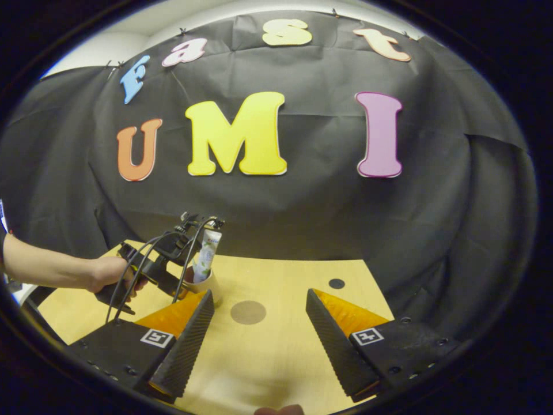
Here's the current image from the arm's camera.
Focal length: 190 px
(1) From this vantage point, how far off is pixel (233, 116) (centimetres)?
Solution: 51.9
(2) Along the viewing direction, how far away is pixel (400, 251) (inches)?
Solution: 22.0
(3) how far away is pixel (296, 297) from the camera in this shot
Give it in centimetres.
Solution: 45.8
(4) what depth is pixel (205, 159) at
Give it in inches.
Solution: 22.4
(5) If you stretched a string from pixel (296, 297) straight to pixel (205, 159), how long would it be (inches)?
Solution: 22.2
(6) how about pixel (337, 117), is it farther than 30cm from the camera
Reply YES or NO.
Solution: YES
